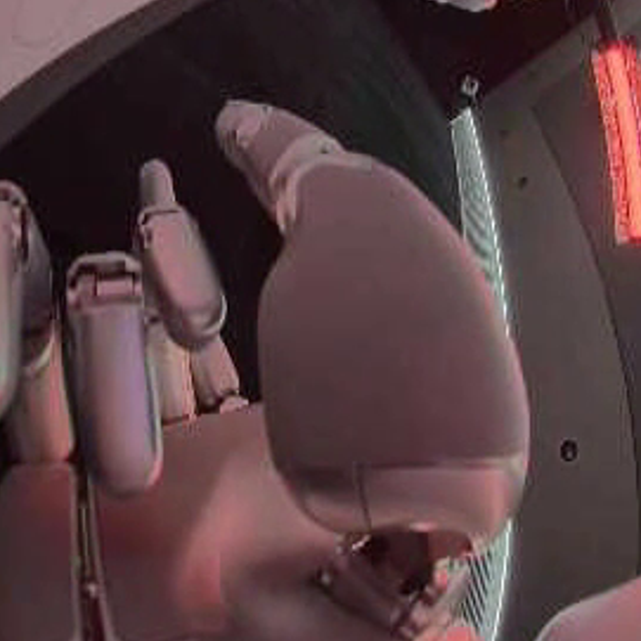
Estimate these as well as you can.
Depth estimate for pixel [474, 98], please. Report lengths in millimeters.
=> 2664
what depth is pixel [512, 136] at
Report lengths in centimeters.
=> 227.7
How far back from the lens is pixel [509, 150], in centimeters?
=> 225.8
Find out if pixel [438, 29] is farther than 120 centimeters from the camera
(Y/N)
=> Y
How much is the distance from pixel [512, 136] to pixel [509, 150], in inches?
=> 5.2
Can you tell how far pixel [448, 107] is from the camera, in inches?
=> 107.5
